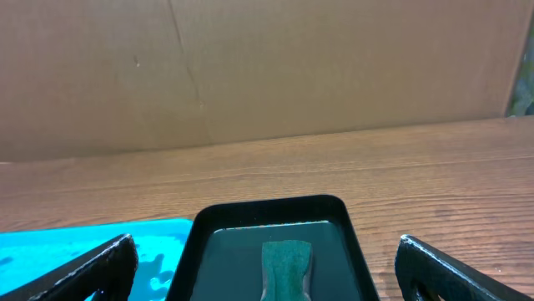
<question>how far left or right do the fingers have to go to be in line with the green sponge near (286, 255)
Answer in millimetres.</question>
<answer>right by 22 mm</answer>
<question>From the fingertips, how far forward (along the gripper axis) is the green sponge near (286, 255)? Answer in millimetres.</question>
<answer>about 143 mm</answer>
